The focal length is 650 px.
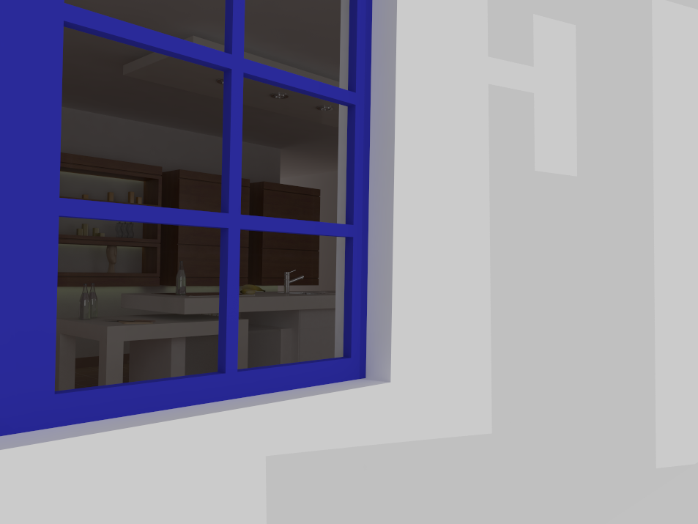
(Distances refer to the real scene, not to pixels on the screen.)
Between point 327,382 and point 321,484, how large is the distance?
24 cm

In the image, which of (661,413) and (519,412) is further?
(661,413)

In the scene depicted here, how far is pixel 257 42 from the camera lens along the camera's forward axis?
4324 mm

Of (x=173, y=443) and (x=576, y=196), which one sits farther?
(x=576, y=196)

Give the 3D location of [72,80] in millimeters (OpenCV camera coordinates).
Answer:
(-2248, -1479, 5293)

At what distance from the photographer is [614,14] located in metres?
2.64

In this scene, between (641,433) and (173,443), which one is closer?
(173,443)

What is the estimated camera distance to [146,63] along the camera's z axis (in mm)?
4422

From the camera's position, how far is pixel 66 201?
1126 millimetres

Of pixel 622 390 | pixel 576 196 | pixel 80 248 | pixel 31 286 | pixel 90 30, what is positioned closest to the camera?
pixel 31 286

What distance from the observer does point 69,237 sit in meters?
5.86

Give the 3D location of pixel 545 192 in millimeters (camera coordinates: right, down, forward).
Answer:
(669, -237, 2213)

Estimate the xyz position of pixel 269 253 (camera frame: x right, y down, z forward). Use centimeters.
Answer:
(-92, -10, 754)

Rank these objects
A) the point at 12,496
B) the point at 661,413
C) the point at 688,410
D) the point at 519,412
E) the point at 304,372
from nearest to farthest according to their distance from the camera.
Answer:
the point at 12,496 → the point at 304,372 → the point at 519,412 → the point at 661,413 → the point at 688,410

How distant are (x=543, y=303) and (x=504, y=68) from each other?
2.57 feet

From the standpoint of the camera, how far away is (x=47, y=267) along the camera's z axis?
110 cm

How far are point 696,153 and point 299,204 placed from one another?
199 inches

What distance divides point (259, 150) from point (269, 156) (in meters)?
0.16

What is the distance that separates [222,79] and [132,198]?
2.20 meters

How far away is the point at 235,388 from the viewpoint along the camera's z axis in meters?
1.39

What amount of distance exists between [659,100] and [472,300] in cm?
179

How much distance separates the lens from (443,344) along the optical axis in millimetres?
1788

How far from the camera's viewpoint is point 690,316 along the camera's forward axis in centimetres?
337
